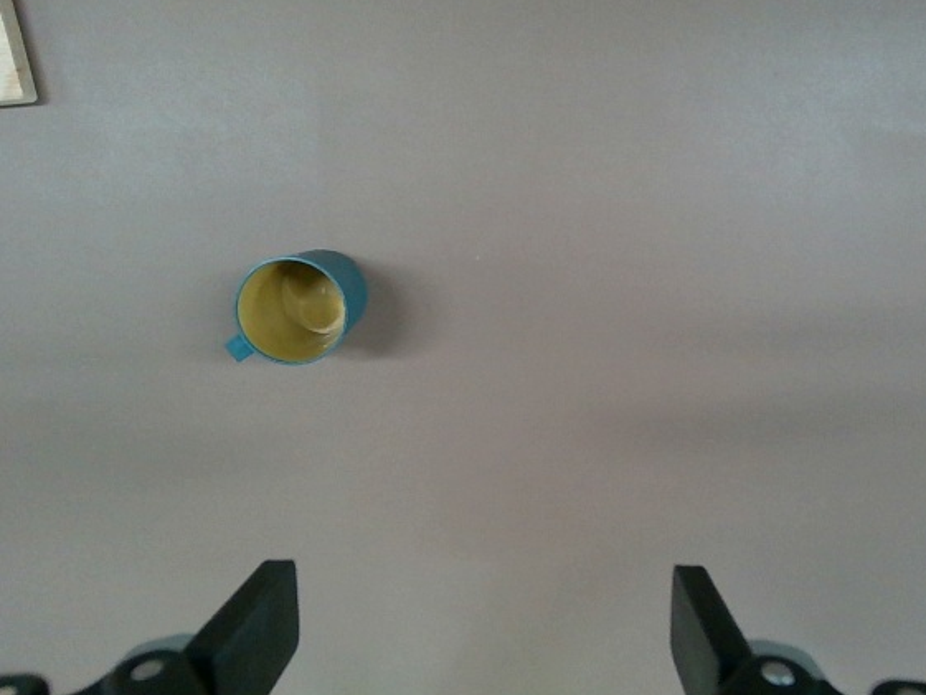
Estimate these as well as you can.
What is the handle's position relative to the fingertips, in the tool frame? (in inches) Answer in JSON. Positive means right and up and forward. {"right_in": -8.8, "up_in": 0.6, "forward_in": 14.1}
